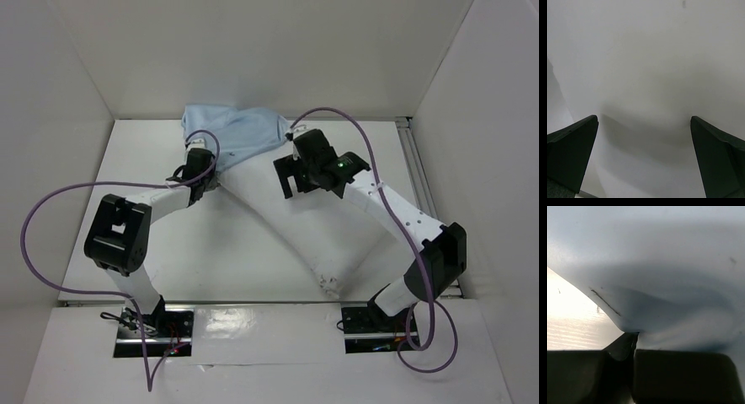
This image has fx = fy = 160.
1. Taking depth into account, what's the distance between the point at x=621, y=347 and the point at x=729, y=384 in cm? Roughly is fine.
6 centimetres or so.
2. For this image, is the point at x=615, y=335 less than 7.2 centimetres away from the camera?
no
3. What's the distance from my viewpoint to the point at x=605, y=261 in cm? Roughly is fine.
Estimated at 15 centimetres.
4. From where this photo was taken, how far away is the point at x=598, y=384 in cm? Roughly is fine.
Around 4 centimetres.
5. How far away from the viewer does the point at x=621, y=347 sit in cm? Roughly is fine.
Roughly 8 centimetres.
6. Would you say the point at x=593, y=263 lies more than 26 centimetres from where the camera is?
no
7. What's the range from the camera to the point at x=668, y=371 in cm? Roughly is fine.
Close to 3 centimetres.
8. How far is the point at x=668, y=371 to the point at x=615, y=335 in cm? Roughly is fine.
Close to 14 centimetres.
